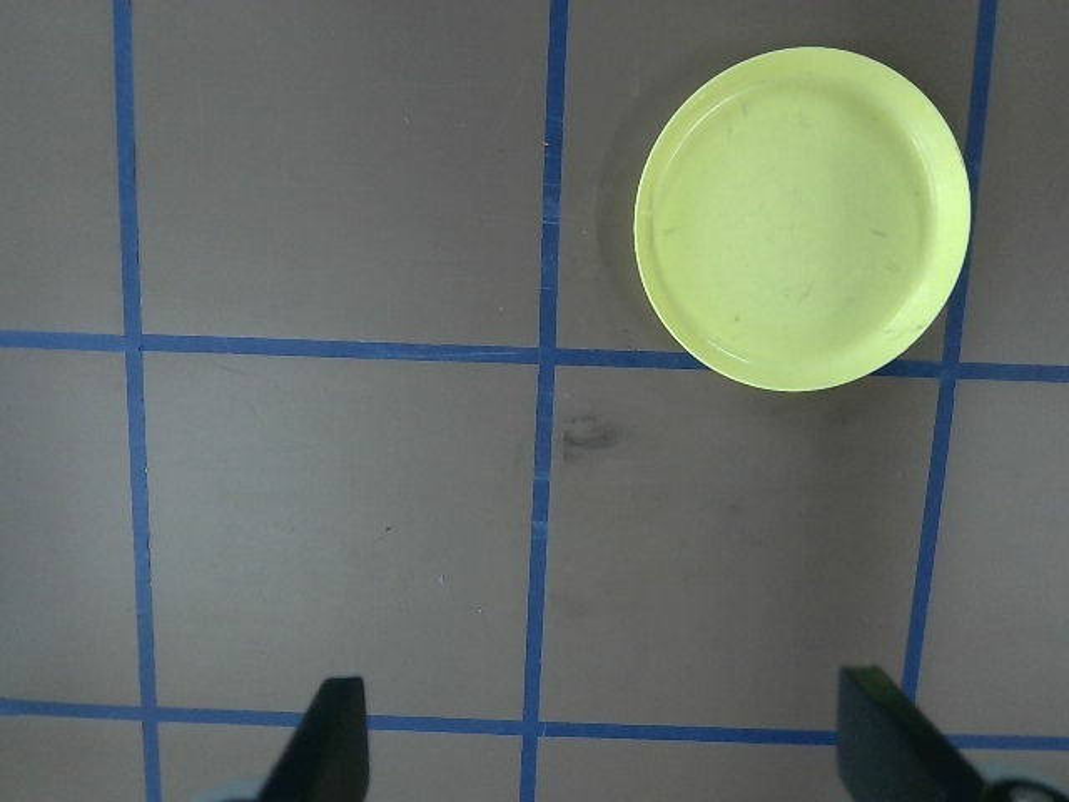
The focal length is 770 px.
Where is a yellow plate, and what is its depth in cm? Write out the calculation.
Pixel: (804, 201)
Endpoints: (802, 49), (802, 388)
Size in pixels = 388 − 49 = 339 px
True size ≈ 18.5 cm
Depth = focal length × true size ÷ size in pixels = 770 × 18.5 ÷ 339 = 42.0 cm
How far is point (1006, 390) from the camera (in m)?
0.458
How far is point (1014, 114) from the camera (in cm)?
43.3
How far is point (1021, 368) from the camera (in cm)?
45.6
